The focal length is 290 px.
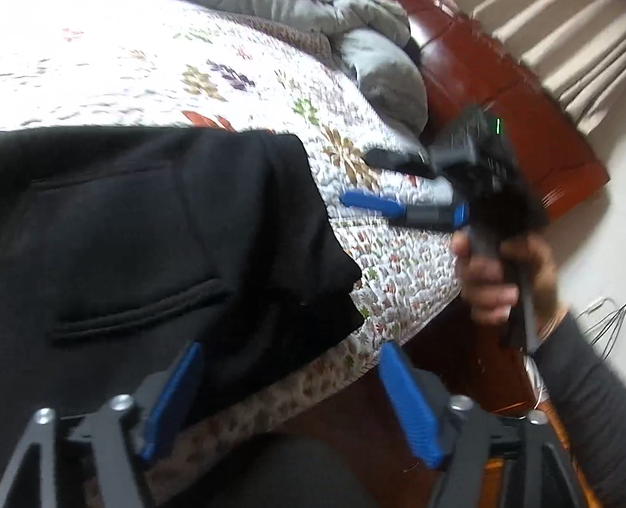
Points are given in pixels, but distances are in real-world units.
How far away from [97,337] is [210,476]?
4.12 inches

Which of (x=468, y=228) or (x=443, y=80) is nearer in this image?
(x=468, y=228)

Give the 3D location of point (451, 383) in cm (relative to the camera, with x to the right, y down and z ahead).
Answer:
(49.6, 44.5, 88.0)

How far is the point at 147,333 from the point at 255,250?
7.2cm

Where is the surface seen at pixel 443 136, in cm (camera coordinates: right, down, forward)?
(13.6, -12.1, 26.5)

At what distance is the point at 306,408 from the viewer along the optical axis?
7.91 inches

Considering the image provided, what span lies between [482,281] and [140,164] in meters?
0.262

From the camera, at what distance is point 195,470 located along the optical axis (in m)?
0.130

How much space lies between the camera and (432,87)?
0.919 m

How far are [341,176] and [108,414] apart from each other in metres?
0.368

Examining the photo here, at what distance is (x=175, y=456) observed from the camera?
12.5 centimetres

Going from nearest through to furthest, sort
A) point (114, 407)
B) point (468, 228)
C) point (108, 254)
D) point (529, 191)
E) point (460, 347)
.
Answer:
point (114, 407) < point (108, 254) < point (529, 191) < point (468, 228) < point (460, 347)

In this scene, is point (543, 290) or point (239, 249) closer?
point (239, 249)

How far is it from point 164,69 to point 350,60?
0.582m

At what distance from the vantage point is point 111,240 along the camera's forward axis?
12.2 centimetres

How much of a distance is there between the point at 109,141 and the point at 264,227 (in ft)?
0.389

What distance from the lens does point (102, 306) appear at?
108mm

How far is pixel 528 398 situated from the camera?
66.5cm

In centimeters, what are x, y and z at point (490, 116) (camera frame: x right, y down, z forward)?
(15.5, -12.1, 20.2)

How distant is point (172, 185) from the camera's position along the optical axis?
156mm

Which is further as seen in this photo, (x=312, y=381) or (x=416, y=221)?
(x=416, y=221)

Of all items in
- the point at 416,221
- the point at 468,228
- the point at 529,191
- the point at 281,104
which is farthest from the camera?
the point at 281,104

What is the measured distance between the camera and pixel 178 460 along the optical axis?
12.5 centimetres
